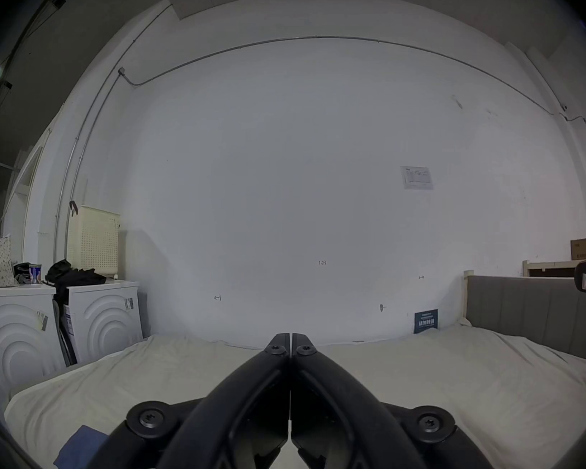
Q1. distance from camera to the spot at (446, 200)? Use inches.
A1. 44.1 in.

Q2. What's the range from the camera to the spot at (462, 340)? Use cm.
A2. 69.0 cm.

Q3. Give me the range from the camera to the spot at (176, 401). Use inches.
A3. 17.0 in.

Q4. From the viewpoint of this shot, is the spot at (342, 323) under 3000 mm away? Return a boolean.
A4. True

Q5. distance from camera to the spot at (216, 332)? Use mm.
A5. 1127 mm.

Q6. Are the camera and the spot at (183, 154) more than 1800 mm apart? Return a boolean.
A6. False

